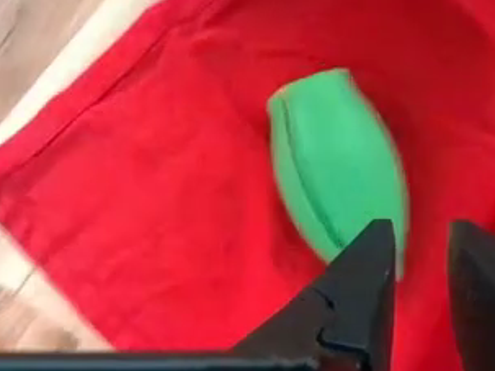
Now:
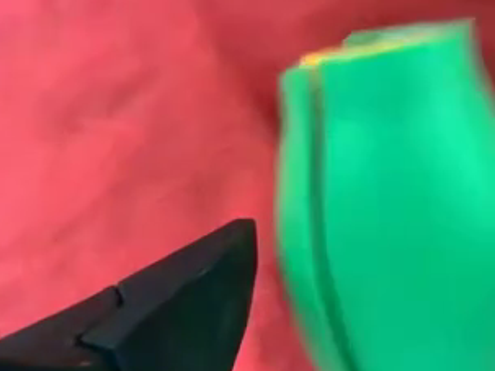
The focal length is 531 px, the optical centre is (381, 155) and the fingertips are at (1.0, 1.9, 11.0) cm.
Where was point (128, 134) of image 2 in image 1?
[188, 161]
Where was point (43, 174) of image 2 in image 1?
[142, 192]
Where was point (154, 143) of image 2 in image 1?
[204, 161]
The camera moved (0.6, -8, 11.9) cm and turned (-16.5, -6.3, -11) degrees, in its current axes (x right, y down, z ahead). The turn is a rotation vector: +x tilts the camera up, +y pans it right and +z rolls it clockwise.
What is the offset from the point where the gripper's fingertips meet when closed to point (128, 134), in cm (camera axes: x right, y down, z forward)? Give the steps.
Match in image 1: (188, 161)
Lens distortion: small
With the camera's turn undone = (188, 161) rotated by (16.5, 6.3, 11) degrees = (262, -25)
Disparity in y = -25 - 134 = -159 px
Pixels from centre = -25 - 155 = -180 px
Depth = (focal length * move down - pixels from centre * move ahead) / disparity = (531 * (-8) - (-180) * 11.9) / (-159) = (-4248 - (-2142)) / (-159) = -2106 / (-159) = 13.2 cm
Right of the camera = (x - centre x) * depth / focal length = (128 - 381) * 13.2 / 531 = -6.3 cm
Down from the camera = (y - centre y) * depth / focal length = (134 - 155) * 13.2 / 531 = -0.5 cm
From the fingertips = (right, down, depth) - fingertips = (-6.3, -0.5, 13.2) - (1.0, 1.9, 11.0) = (-7.3, -2.4, 2.2) cm
Between the fingers? no
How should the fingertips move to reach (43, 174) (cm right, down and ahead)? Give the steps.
Match in image 1: (142, 192)
Lens distortion: small
With the camera's turn undone = (142, 192) rotated by (16.5, 6.3, 11) degrees = (215, -1)
Disparity in y = -1 - 174 = -175 px
Pixels from centre = -1 - 155 = -156 px
Depth = (focal length * move down - pixels from centre * move ahead) / disparity = (531 * (-8) - (-156) * 11.9) / (-175) = (-4248 - (-1856.4)) / (-175) = -2391.6 / (-175) = 13.7 cm
Right of the camera = (x - centre x) * depth / focal length = (43 - 381) * 13.7 / 531 = -8.7 cm
Down from the camera = (y - centre y) * depth / focal length = (174 - 155) * 13.7 / 531 = 0.5 cm
From the fingertips = (right, down, depth) - fingertips = (-8.7, 0.5, 13.7) - (1.0, 1.9, 11.0) = (-9.7, -1.4, 2.7) cm
Between the fingers? no
